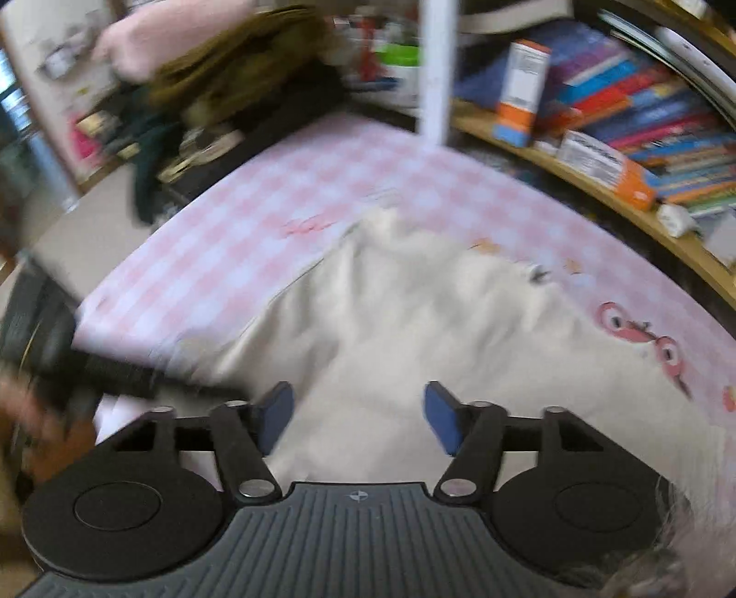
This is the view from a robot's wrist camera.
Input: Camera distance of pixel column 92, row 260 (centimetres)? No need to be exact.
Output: about 135 centimetres
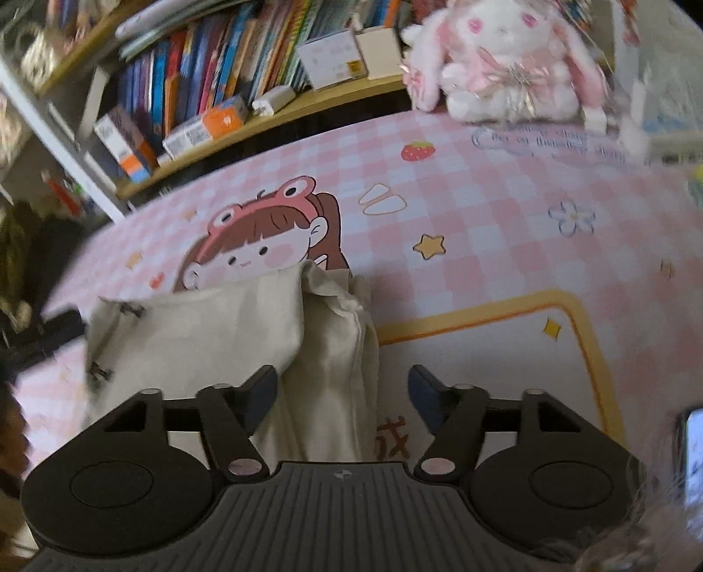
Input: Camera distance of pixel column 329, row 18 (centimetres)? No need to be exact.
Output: about 35 centimetres
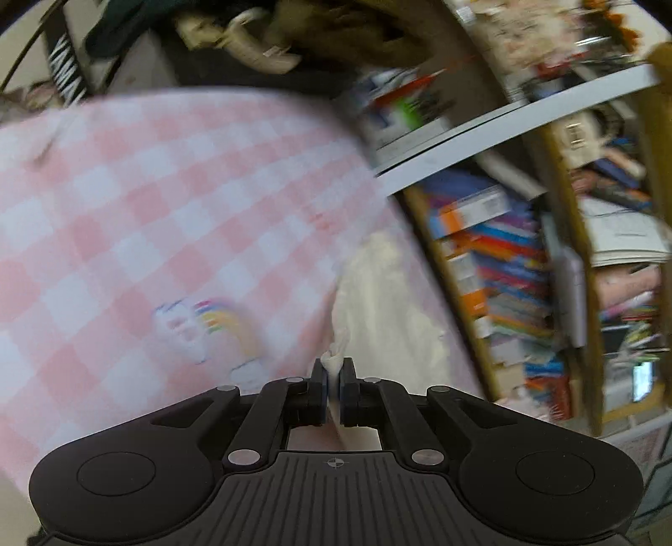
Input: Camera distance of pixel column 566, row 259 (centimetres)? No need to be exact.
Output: about 48 centimetres
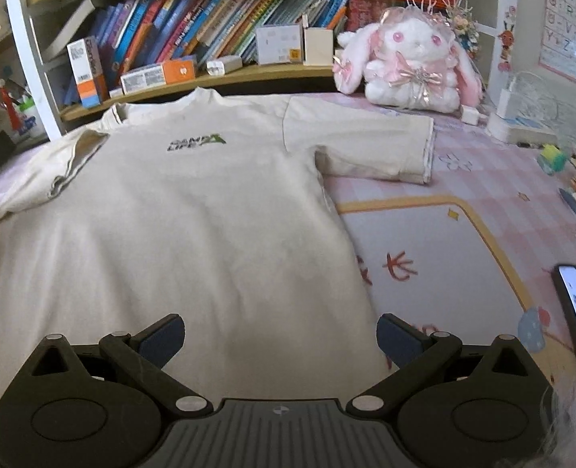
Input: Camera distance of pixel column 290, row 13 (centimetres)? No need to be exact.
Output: about 45 centimetres
